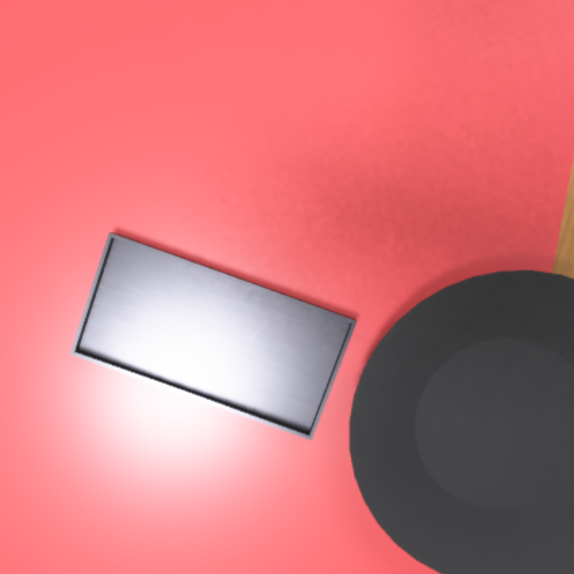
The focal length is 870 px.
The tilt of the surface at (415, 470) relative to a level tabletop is 29°.
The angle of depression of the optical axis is 86°.
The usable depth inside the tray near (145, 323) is 0.9 centimeters.
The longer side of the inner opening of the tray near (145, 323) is 11.8 centimeters.
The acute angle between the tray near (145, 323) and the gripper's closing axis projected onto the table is 19°.
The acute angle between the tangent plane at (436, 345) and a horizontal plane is 29°.
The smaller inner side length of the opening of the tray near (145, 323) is 5.7 centimeters.
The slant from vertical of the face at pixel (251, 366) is 90°.
